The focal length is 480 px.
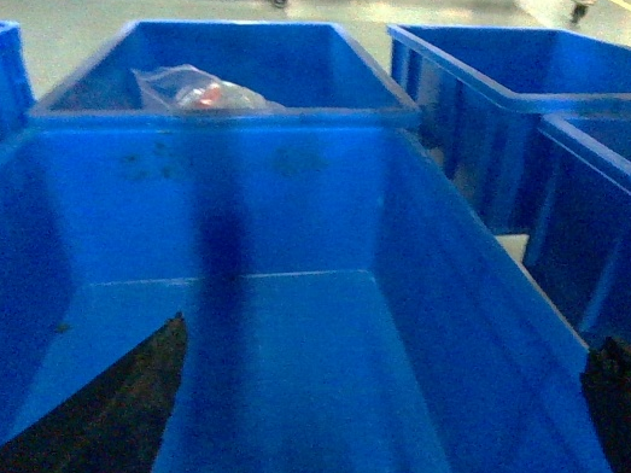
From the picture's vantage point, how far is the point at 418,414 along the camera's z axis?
0.362m

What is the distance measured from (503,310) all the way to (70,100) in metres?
0.440

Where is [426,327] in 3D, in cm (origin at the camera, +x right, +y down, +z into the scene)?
(8.3, 6.8, 36.1)

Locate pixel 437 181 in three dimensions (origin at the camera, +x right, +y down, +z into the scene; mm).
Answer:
(88, -40, 346)

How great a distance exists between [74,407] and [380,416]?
31.8cm

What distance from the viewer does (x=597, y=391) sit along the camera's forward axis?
9.3 cm

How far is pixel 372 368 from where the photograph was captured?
398mm

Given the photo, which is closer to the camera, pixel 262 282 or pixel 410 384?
pixel 410 384

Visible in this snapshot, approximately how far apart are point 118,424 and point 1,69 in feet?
2.657

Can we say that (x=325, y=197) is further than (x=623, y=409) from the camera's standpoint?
Yes

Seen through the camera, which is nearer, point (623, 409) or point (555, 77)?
point (623, 409)

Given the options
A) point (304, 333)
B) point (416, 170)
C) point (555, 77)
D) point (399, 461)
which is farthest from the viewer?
point (555, 77)

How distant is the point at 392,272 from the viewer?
44.0cm

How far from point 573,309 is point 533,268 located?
0.075 metres

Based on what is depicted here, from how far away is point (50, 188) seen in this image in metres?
0.409

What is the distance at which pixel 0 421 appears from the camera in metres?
0.326

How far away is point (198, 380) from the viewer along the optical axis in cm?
38.6

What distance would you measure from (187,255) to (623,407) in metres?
0.423

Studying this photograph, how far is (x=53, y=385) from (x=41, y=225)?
4.98 inches

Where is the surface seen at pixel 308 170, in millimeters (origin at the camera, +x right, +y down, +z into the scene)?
(-6, -60, 440)

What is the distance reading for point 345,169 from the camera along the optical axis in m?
0.444

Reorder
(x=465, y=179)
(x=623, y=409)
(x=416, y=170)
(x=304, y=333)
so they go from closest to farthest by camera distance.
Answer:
(x=623, y=409)
(x=416, y=170)
(x=304, y=333)
(x=465, y=179)

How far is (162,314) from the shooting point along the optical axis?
0.443 meters
